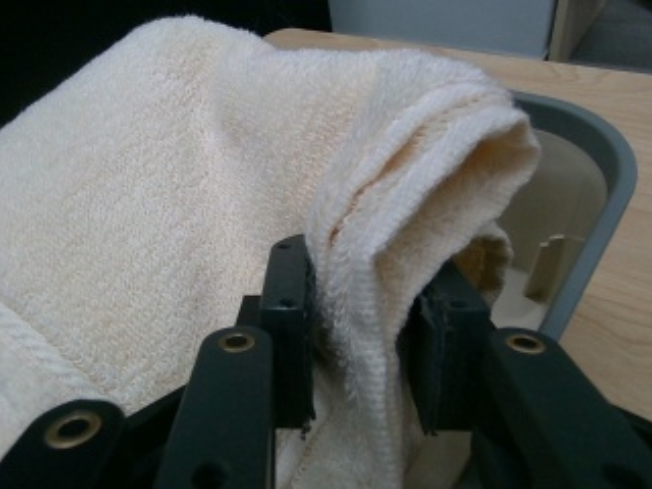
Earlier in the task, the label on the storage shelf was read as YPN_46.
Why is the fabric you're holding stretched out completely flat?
It isn't flat; the fabric is folded and bunched up between my gripper's fingers.
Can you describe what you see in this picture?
My gripper is pinching a fold of a cream-coloured towel over a grey-rimmed container on a light wooden surface.
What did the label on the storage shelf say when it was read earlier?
YPN_46
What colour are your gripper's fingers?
My gripper's fingers are black.
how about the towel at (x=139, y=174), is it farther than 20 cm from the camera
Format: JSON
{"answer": false}
